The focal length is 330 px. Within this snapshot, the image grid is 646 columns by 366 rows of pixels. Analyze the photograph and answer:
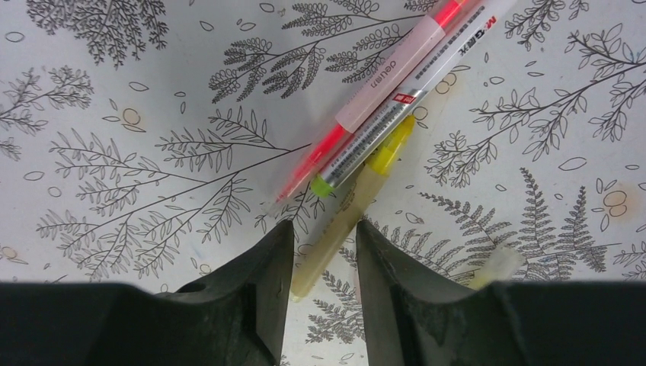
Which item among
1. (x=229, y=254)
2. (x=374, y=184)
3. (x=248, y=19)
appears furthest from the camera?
(x=229, y=254)

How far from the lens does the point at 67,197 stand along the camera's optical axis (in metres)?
0.162

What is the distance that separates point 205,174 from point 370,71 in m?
0.086

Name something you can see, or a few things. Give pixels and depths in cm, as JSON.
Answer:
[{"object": "pale yellow pen", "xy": [341, 229], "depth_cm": 15.6}, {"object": "pink-red pen", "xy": [367, 97], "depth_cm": 13.2}]

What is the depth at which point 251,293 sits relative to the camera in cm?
7.2

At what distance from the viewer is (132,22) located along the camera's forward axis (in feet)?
0.417

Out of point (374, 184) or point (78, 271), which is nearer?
point (374, 184)

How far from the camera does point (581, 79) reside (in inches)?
4.87

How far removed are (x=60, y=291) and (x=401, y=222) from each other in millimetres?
135

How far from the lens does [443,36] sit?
0.121 m

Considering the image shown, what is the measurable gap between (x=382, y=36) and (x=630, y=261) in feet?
0.510

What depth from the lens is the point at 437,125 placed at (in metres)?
0.134

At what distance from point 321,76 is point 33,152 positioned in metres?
0.140

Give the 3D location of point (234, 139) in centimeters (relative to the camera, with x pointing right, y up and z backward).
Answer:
(-4.0, 2.1, -14.3)

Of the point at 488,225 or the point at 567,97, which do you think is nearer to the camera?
the point at 567,97

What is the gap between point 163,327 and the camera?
0.041 metres

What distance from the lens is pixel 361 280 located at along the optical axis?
5.15 inches

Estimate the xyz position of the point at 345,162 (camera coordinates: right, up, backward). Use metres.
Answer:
(0.008, 0.010, -0.138)
